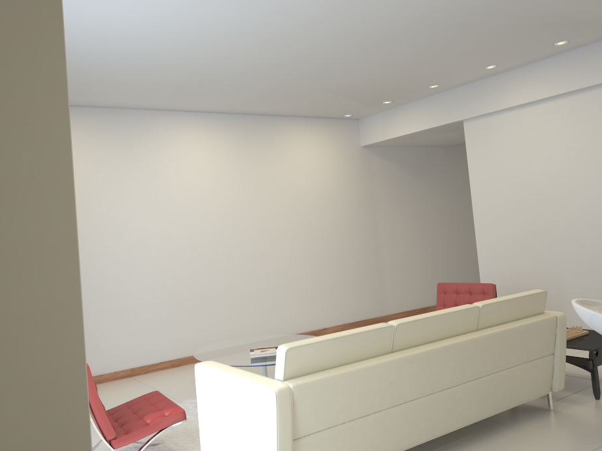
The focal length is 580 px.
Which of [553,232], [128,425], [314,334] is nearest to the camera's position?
[128,425]

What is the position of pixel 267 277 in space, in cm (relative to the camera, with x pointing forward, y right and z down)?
(793, -46, 71)

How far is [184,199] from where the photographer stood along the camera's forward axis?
731 cm

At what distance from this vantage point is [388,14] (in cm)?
460

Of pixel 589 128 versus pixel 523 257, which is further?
pixel 523 257

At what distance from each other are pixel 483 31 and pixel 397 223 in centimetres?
449

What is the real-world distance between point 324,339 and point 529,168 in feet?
15.1

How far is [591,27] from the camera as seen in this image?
5.45 metres

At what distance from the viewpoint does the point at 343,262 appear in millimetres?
8701

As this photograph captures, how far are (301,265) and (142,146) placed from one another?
2.78 meters

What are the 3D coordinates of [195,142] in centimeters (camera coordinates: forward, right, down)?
(743, -137, -108)

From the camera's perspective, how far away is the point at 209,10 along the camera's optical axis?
13.8 ft

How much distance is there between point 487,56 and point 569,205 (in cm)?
189

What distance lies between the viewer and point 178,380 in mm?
6415

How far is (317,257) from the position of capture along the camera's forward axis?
8429 millimetres

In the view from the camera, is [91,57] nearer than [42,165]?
No

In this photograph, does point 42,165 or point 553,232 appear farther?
point 553,232

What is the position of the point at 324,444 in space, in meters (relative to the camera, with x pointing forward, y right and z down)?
(3.15, 0.12, 1.17)

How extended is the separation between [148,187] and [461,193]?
226 inches

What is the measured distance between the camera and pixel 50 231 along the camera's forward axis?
0.93m

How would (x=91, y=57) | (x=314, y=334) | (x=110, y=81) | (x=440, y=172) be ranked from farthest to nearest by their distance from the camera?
(x=440, y=172), (x=314, y=334), (x=110, y=81), (x=91, y=57)

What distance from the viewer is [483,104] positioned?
23.4ft

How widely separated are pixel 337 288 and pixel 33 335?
7798 millimetres
